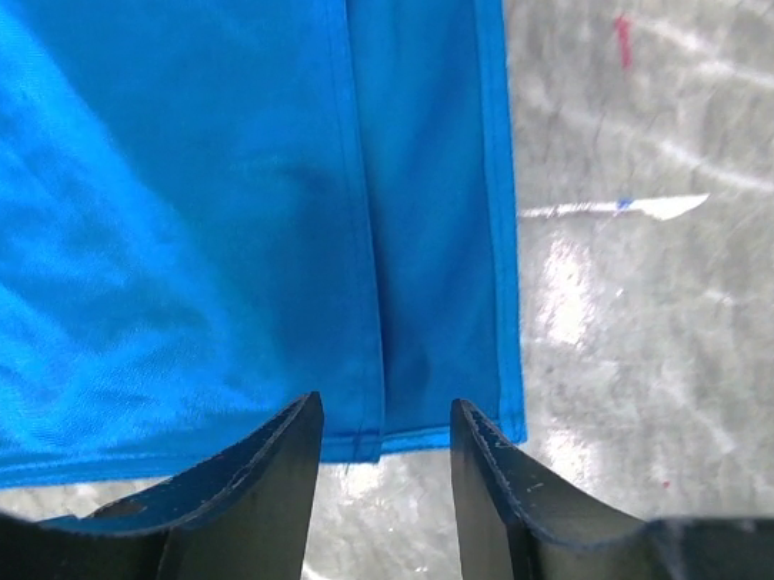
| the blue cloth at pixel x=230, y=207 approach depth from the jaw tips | 0.063 metres |
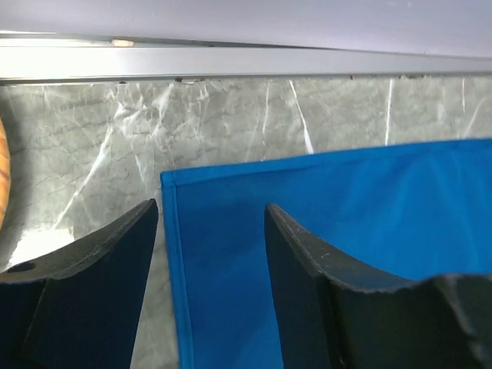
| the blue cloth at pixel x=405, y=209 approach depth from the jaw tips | 0.055 metres |
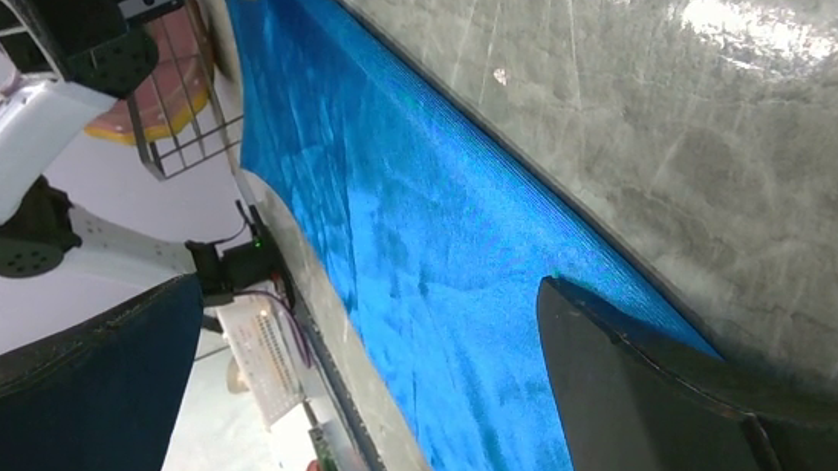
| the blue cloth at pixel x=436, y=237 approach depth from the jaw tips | 0.049 metres |
